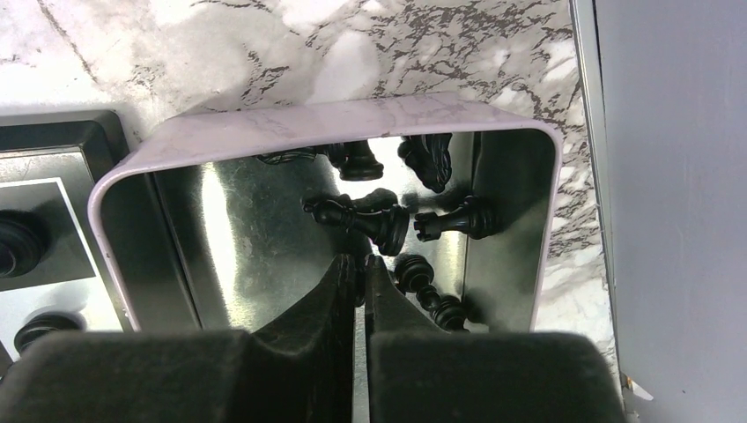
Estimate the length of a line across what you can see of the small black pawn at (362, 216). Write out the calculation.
Actual span ≈ 3.2 cm
Endpoints: (328, 199), (404, 237)
Span in pixels = √((404 - 328)² + (237 - 199)²) = 85 px
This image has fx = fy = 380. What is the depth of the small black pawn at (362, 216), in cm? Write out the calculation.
Distance = focal length · actual span / span in pixels = 380 · 3.2 / 85 = 14.3 cm
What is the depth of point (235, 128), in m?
0.100
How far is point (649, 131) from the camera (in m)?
0.197
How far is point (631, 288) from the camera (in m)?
0.265
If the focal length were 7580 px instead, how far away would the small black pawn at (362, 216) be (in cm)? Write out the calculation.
Distance = focal length · actual span / span in pixels = 7580 · 3.2 / 85 = 285.4 cm
